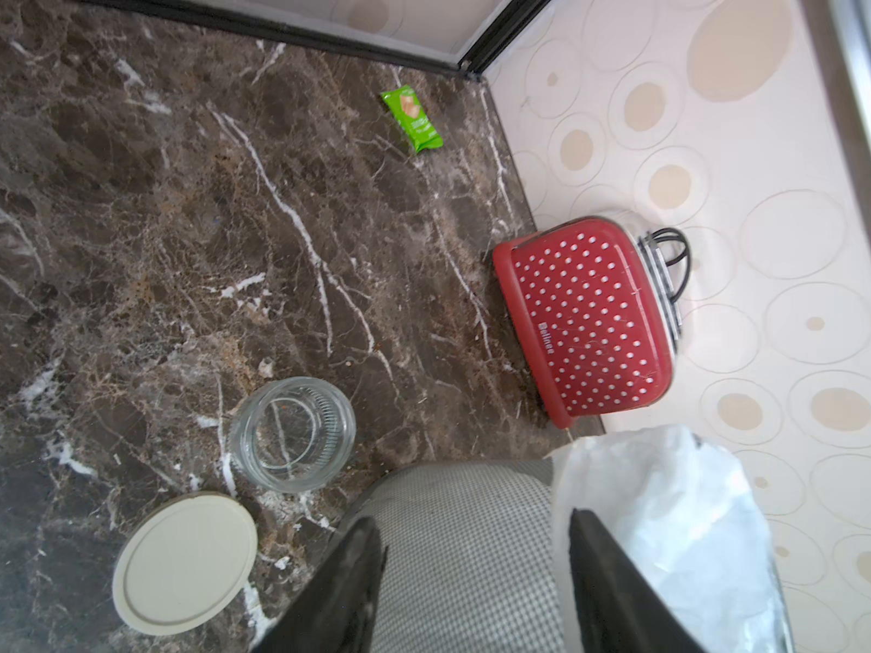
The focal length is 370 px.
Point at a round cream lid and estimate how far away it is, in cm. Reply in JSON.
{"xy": [188, 554], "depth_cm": 25.3}
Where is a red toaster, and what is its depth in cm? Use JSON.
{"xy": [591, 293], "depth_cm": 46.3}
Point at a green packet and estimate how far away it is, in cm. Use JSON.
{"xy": [402, 100], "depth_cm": 47.2}
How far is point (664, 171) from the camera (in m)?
0.531
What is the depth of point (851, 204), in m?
0.418
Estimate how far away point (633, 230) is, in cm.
47.0
